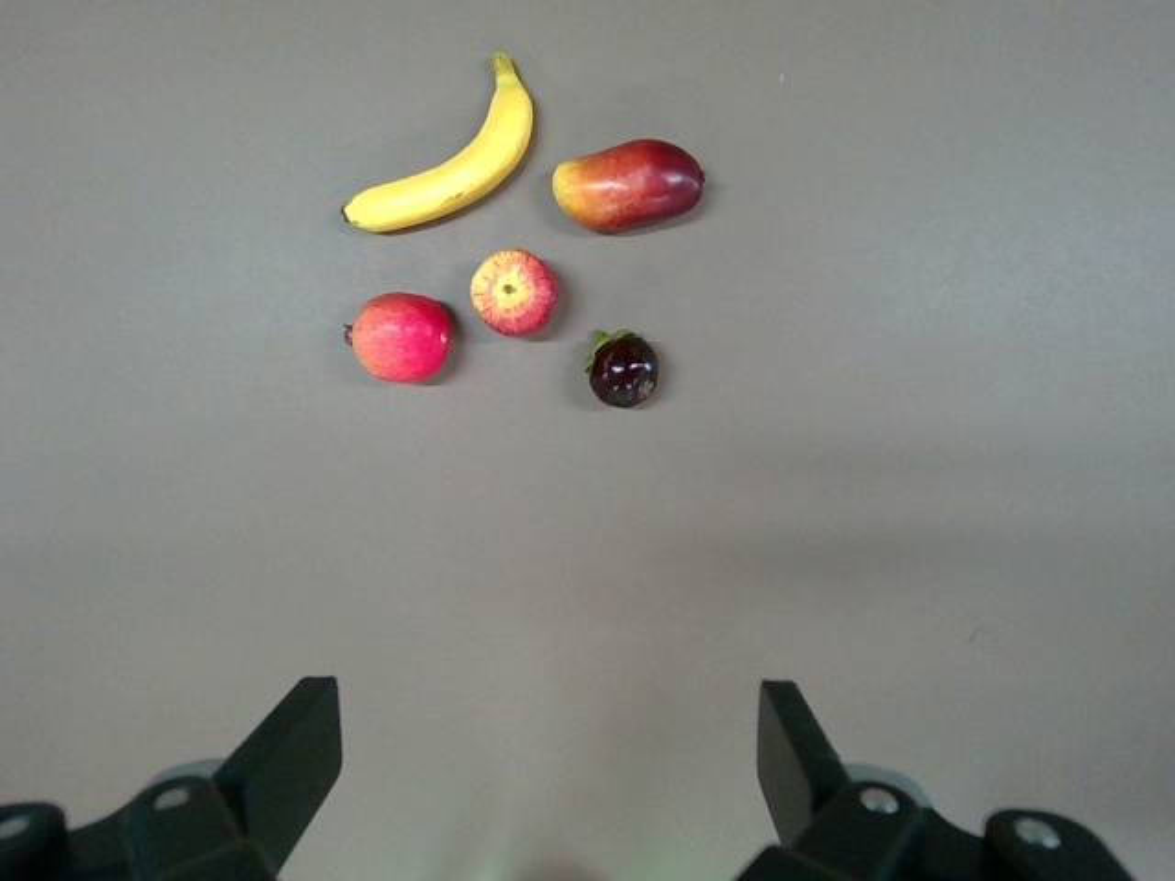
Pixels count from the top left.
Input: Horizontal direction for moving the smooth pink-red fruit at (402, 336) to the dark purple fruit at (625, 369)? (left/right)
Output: right
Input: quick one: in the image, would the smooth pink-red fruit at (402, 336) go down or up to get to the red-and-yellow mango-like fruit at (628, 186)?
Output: up
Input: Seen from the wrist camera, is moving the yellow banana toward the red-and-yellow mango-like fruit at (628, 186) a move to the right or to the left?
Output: right
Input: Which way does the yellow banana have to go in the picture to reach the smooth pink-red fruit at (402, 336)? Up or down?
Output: down
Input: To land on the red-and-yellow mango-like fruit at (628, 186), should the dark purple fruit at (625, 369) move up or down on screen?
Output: up
